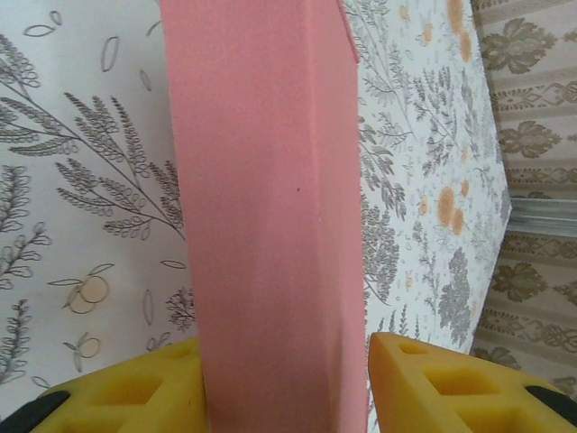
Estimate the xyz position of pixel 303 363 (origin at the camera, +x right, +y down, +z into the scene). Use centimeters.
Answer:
(0.2, 2.8, 6.6)

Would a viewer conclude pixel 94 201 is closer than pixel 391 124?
Yes

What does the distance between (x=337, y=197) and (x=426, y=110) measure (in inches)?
9.95

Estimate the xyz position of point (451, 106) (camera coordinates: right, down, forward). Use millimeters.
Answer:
(152, -104, 333)

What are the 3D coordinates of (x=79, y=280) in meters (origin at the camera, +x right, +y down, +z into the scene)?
(-0.071, 0.021, 0.117)

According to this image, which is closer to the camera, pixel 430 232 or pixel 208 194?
pixel 208 194

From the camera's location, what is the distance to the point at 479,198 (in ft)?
1.380

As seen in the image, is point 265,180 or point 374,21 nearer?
point 265,180

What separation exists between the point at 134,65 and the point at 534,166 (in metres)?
0.563

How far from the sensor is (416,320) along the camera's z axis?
0.320m

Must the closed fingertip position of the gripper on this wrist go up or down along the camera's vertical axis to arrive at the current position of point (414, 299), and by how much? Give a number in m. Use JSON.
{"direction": "down", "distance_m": 0.038}

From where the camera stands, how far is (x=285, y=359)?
0.217 feet

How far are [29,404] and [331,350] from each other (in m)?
0.054

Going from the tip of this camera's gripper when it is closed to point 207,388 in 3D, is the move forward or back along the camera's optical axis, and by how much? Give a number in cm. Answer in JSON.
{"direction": "back", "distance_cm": 2.2}

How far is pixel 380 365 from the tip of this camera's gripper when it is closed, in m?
0.022

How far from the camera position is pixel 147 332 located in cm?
13.6

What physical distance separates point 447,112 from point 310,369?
0.323 meters

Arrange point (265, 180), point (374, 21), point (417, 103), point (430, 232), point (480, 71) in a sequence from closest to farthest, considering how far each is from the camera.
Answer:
1. point (265, 180)
2. point (374, 21)
3. point (417, 103)
4. point (430, 232)
5. point (480, 71)

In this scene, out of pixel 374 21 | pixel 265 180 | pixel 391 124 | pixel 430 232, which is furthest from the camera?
pixel 430 232

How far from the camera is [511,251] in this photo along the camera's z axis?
56.6cm

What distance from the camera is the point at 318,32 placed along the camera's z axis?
0.203ft

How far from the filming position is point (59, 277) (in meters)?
0.113

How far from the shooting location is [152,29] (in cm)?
12.7

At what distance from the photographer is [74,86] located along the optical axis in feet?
0.363

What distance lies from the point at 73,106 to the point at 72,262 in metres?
0.050

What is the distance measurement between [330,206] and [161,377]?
0.048 m

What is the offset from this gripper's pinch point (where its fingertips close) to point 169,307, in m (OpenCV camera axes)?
(-0.050, 0.001, 0.049)
